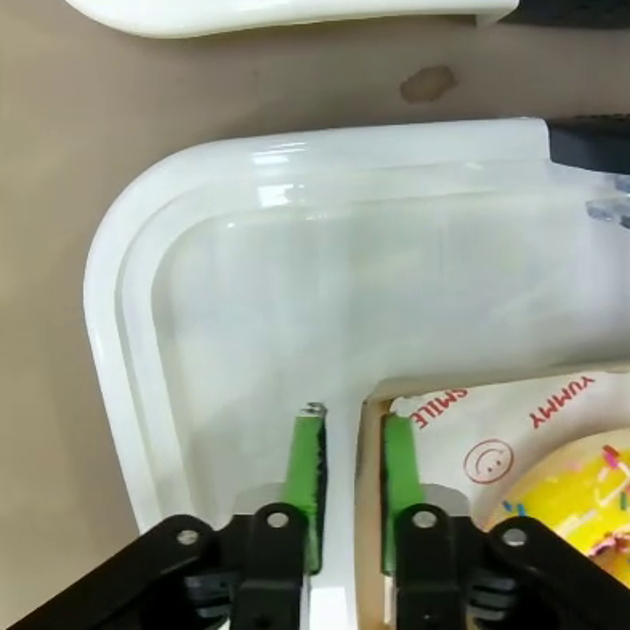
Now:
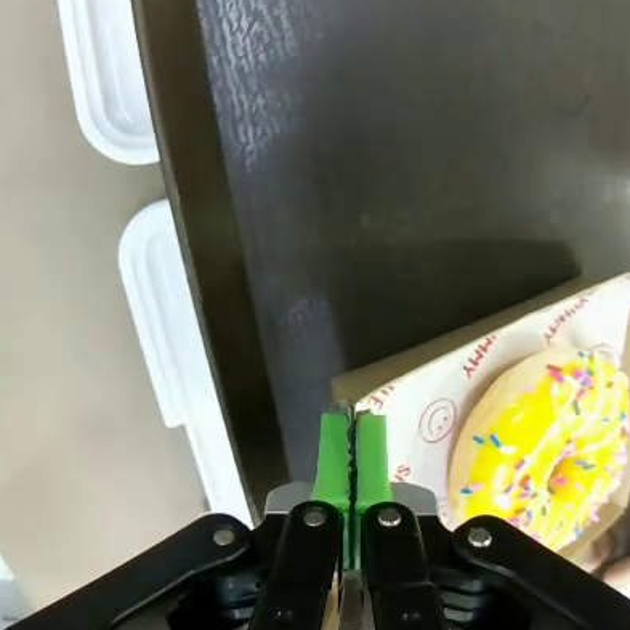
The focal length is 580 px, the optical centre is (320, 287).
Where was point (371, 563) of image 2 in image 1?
on the gripper
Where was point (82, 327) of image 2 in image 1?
[12, 435]
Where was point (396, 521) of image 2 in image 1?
on the gripper
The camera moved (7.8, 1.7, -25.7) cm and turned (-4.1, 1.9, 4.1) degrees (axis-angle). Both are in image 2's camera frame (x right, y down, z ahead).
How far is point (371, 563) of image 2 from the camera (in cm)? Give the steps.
Match in image 1: it moves with the camera, so can't triangulate
Depth: about 8.9 cm
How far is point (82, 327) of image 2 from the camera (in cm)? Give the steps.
Match in image 1: (12, 435)
Lens distortion: too large to triangulate
Depth: about 44.9 cm
